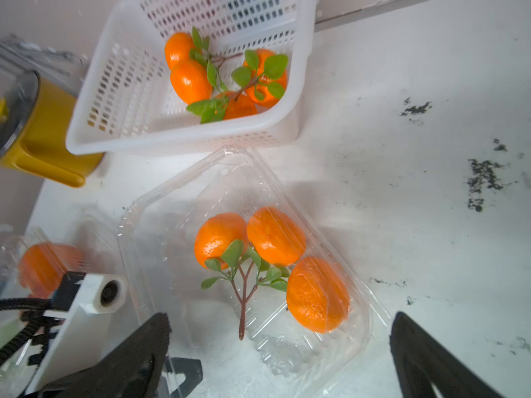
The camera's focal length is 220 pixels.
If you walked around to the far side and faced the camera, would the smaller orange at column 178, row 47 be on your right or left relative to the larger orange at column 317, row 297? right
If this image were a map with north pointing up, which of the smaller orange at column 178, row 47 or the larger orange at column 317, row 297 would lie further north? the smaller orange
Would the smaller orange at column 178, row 47 be left of centre in a horizontally flipped copy of this image? no
